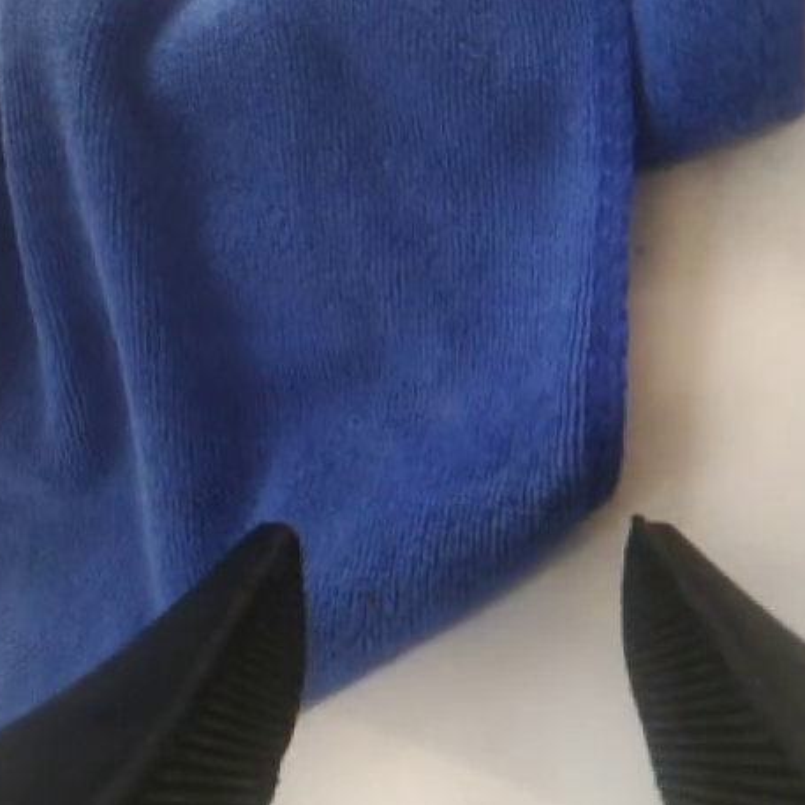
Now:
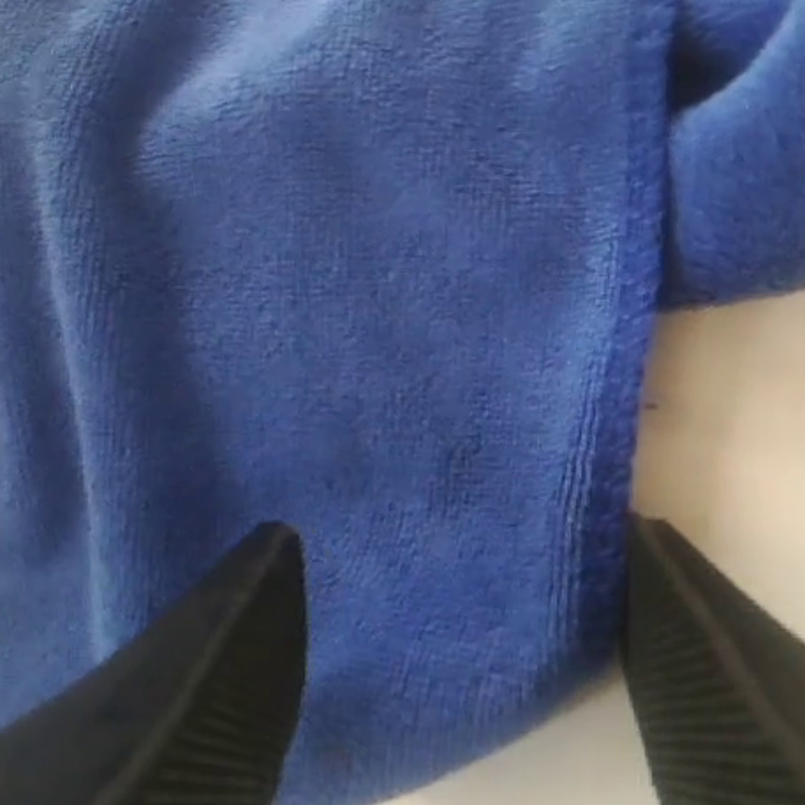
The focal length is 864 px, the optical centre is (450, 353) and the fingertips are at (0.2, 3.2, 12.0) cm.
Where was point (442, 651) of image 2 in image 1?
[456, 495]
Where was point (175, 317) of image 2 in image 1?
[194, 226]
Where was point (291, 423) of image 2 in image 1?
[307, 314]
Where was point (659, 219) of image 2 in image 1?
[628, 74]
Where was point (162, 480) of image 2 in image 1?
[195, 381]
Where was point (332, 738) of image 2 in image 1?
[363, 587]
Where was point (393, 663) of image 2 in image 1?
[413, 512]
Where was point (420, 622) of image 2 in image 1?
[435, 475]
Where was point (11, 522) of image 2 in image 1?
[60, 442]
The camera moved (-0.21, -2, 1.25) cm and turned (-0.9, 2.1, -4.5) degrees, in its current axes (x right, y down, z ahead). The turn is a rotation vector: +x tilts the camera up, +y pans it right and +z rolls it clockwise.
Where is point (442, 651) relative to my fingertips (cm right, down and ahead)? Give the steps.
In image 1: (456, 495)
Lens distortion: small
Without the rotation = (456, 495) rotated by (0.9, -2.1, 4.5) degrees = (414, 480)
Disparity in y = 480 - 651 = -171 px
Pixels from centre = 480 - 353 = 127 px
Depth = (focal length * move down - pixels from centre * move ahead) / disparity = (864 * (-2) - 127 * 1.25) / (-171) = (-1728 - 158.75) / (-171) = -1886.75 / (-171) = 11.0 cm
Right of the camera = (x - centre x) * depth / focal length = (442 - 450) * 11.0 / 864 = -0.1 cm
Down from the camera = (y - centre y) * depth / focal length = (651 - 353) * 11.0 / 864 = 3.8 cm
Offset = (right, down, depth) - fingertips = (-0.1, 3.8, 11.0) - (0.2, 3.2, 12.0) = (-0.3, 0.6, -1.0) cm
Would the fingertips close on that exact spot? yes
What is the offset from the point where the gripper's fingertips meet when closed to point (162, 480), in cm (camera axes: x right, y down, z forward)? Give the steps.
In image 1: (195, 381)
Lens distortion: small
Without the rotation = (195, 381) rotated by (0.9, -2.1, 4.5) degrees = (159, 346)
Disparity in y = 346 - 480 = -134 px
Pixels from centre = 346 - 353 = -7 px
Depth = (focal length * move down - pixels from centre * move ahead) / disparity = (864 * (-2) - (-7) * 1.25) / (-134) = (-1728 - (-8.75)) / (-134) = -1719.25 / (-134) = 12.8 cm
Right of the camera = (x - centre x) * depth / focal length = (162 - 450) * 12.8 / 864 = -4.3 cm
Down from the camera = (y - centre y) * depth / focal length = (480 - 353) * 12.8 / 864 = 1.9 cm
Offset = (right, down, depth) - fingertips = (-4.3, 1.9, 12.8) - (0.2, 3.2, 12.0) = (-4.5, -1.3, 0.8) cm
Would the fingertips close on that exact spot? maybe
